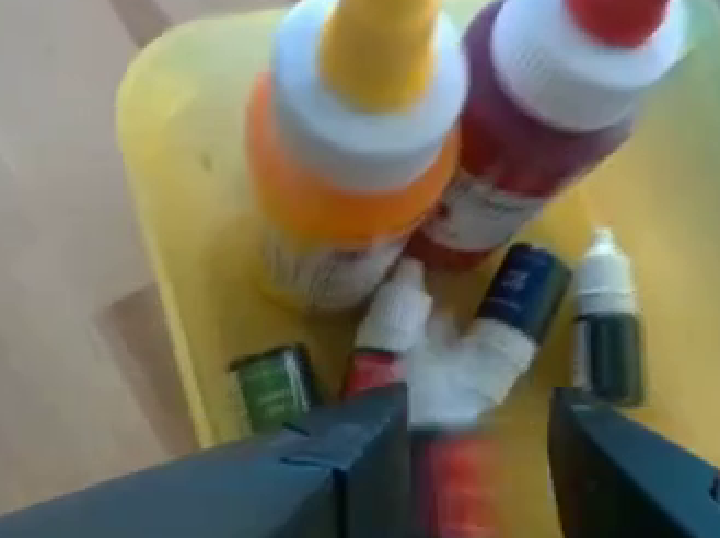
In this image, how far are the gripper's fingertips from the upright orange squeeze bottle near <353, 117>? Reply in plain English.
The gap from the gripper tips to the upright orange squeeze bottle near <353, 117> is around 0.048 meters.
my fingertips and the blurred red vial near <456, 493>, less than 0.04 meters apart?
no
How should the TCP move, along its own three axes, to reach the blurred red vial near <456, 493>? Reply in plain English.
In the end effector's own frame, reaching the blurred red vial near <456, 493> takes a move of 0.003 meters left, 0.044 meters down and 0.040 meters forward.
